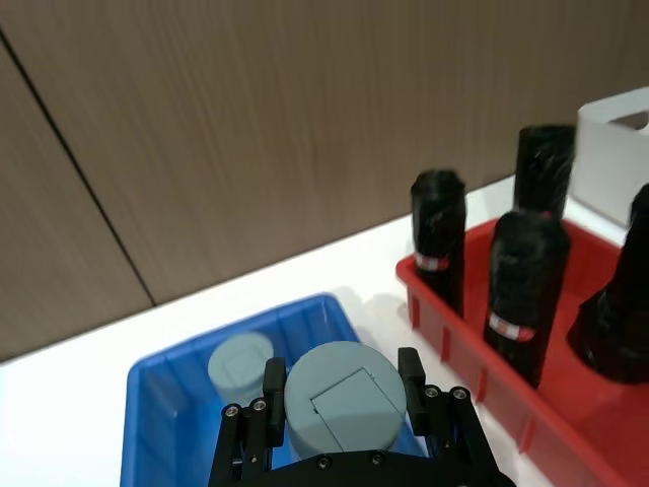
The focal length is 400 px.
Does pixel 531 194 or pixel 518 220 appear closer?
pixel 518 220

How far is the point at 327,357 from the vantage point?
0.175 m

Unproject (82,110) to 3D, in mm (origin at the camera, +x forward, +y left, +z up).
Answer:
(364, 224, 118)

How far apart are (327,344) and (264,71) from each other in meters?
0.323

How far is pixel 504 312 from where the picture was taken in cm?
25.9

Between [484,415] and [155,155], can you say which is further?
[155,155]

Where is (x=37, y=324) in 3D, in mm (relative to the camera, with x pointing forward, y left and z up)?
(443, 324, -96)

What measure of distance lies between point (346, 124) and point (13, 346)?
17.95 inches

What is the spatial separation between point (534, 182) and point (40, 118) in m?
0.441

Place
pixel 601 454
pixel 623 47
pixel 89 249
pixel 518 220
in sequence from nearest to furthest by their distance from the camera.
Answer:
pixel 518 220
pixel 601 454
pixel 89 249
pixel 623 47

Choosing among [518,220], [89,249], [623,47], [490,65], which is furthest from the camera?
[623,47]

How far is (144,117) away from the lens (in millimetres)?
387

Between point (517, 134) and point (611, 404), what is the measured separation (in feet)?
1.302

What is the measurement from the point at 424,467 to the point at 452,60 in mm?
472

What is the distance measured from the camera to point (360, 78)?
1.478 feet

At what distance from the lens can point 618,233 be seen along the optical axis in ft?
1.536

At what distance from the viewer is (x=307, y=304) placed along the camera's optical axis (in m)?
0.342

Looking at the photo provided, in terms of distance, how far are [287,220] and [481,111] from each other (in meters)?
0.299

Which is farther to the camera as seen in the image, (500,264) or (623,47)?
(623,47)

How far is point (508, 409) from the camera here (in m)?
0.284

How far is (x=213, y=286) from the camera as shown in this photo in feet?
1.668

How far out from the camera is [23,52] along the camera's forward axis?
33.0 centimetres

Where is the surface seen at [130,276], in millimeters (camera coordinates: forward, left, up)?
(459, 227, -44)
